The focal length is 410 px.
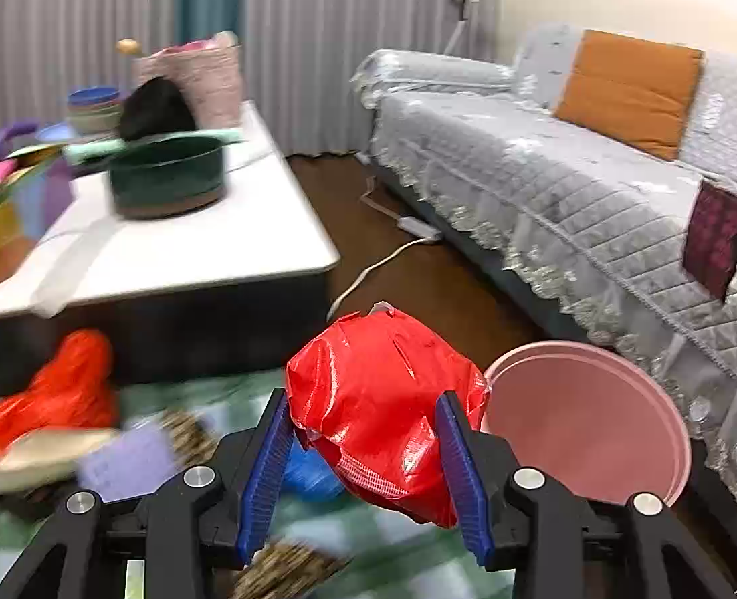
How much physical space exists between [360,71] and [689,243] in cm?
168.8

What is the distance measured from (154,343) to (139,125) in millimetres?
469

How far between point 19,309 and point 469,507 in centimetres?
33.5

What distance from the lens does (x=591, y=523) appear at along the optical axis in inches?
2.57

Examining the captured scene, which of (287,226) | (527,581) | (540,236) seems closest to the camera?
(527,581)

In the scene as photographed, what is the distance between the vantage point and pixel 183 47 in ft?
2.132

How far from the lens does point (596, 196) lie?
63.3 centimetres

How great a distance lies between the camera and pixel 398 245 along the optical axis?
1.271 metres

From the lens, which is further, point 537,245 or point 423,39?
point 423,39

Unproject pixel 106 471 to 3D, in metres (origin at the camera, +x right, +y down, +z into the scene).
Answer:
(-0.148, 0.098, 0.184)

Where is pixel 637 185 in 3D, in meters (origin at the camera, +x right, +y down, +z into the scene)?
(0.486, -0.205, 0.608)

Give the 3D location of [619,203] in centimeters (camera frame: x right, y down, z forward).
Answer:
(42.3, -16.1, 58.8)

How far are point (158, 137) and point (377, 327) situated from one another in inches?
25.36

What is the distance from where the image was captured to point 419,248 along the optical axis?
1.255 m

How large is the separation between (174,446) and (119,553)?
153mm

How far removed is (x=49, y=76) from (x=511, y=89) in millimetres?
2257

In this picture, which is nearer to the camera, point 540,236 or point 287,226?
point 287,226

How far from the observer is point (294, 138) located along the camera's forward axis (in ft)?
6.690

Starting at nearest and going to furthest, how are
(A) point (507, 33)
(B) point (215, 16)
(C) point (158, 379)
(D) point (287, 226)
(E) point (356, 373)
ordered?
(E) point (356, 373)
(C) point (158, 379)
(D) point (287, 226)
(B) point (215, 16)
(A) point (507, 33)

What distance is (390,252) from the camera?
4.036ft

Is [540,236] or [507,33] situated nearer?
[540,236]

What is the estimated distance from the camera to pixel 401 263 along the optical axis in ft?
3.864

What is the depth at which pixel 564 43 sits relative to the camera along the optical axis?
1.335 m
